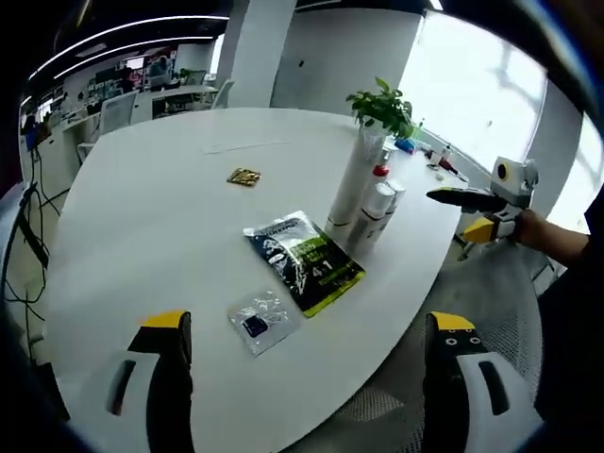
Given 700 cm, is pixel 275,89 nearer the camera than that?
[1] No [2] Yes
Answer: 2
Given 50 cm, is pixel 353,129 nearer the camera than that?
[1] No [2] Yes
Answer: 1
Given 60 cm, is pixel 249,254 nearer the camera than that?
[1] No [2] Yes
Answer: 2
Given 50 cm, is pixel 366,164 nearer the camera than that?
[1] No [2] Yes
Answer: 2
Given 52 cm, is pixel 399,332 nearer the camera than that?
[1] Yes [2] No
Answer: 1
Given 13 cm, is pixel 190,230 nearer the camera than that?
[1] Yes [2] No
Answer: 2
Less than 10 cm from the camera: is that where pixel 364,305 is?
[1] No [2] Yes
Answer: 1
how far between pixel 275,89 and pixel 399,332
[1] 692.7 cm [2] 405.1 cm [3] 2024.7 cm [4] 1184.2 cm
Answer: 2
